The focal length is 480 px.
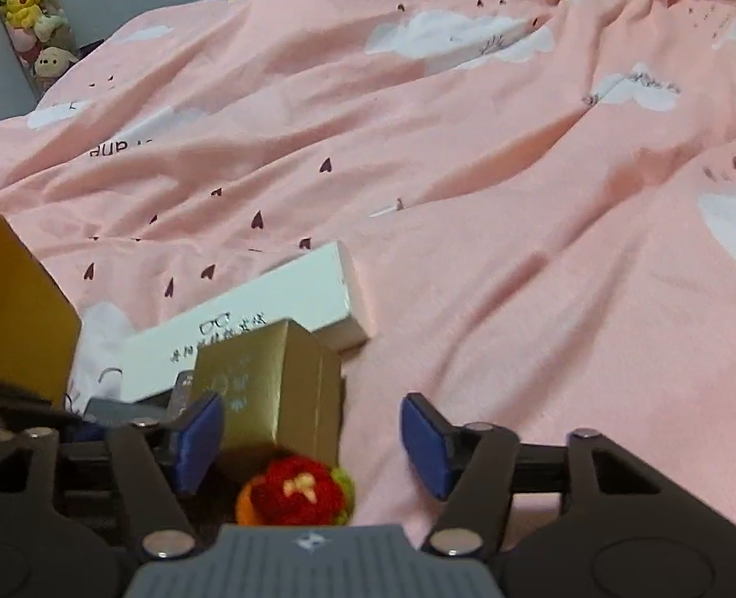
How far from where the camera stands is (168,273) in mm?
347

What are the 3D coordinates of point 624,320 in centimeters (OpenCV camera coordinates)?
(10.1, 0.9, 17.3)

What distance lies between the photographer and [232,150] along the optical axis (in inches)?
15.89

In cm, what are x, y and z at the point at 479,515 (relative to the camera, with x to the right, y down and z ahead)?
(1.7, 3.2, 6.7)

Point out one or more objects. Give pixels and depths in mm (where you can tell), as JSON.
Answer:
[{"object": "crocheted toy", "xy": [300, 493], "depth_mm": 175}, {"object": "gold box", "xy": [270, 392], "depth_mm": 195}, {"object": "white glasses box", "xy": [257, 316]}, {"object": "yellow box", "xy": [2, 316], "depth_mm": 234}]

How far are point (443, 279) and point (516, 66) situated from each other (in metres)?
0.369

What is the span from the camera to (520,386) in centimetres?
17.5

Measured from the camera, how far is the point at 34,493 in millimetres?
58

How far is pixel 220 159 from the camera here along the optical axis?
40.5 centimetres

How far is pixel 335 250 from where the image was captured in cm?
26.5

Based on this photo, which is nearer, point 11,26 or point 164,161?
point 164,161

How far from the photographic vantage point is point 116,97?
0.502 metres

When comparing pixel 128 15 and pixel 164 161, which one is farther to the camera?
pixel 128 15

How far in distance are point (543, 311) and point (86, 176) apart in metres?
0.445

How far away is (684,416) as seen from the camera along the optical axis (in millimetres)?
135

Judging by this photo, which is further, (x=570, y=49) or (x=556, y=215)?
(x=570, y=49)

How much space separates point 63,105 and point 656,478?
795 millimetres

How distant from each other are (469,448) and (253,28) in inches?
22.41
